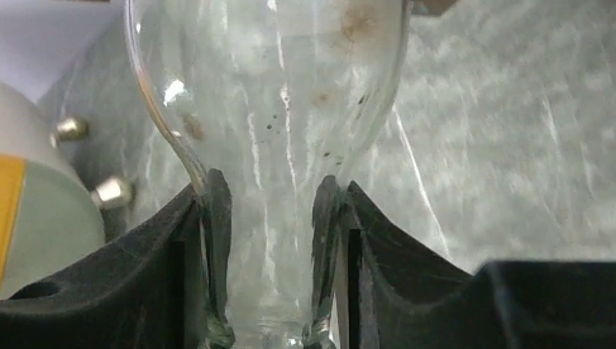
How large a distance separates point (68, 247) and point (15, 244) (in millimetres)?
41

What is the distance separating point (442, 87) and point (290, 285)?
0.16 meters

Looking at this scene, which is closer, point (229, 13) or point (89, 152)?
point (229, 13)

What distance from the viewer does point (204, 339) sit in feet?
0.39

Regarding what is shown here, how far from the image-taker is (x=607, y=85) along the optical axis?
0.638 ft

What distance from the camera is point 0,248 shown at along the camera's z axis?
15.47 inches

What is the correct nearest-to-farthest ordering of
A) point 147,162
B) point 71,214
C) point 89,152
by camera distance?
point 71,214 → point 147,162 → point 89,152

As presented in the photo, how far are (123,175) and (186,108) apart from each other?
0.39 meters

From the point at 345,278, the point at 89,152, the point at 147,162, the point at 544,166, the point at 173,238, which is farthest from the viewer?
the point at 89,152

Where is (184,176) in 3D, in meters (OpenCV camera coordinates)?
(-0.092, 0.001, 0.404)

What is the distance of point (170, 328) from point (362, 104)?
2.28 inches

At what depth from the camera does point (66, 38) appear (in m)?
0.54

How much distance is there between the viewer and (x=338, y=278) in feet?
0.41

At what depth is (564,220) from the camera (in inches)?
8.11

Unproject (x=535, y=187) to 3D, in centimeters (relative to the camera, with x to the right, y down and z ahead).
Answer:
(8.8, 0.5, 21.4)

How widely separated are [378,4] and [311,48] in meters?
0.02

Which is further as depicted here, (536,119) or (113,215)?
(113,215)

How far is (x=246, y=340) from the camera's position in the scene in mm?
114

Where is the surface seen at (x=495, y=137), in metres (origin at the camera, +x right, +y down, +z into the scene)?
(0.077, -0.016, 0.226)

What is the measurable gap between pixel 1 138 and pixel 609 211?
0.38m

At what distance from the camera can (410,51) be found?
257 mm

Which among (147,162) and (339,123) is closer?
(339,123)

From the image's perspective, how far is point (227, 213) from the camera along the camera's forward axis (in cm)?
11.5
